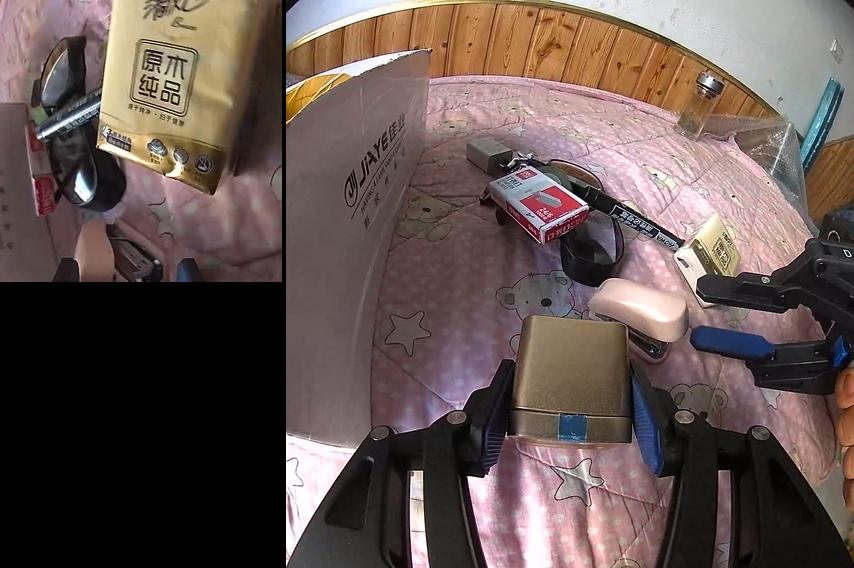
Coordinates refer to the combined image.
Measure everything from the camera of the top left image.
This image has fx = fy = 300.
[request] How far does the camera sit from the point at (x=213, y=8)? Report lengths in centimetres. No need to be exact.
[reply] about 8 cm
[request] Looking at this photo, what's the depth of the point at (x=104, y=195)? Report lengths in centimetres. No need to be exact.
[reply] about 17 cm
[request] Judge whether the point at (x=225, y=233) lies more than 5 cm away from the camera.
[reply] yes
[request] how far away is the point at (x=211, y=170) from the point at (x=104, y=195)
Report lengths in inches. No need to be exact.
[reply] about 4 in
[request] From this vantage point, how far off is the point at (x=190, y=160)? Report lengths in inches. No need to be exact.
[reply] about 4 in
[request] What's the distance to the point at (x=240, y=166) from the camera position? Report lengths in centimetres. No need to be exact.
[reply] about 10 cm
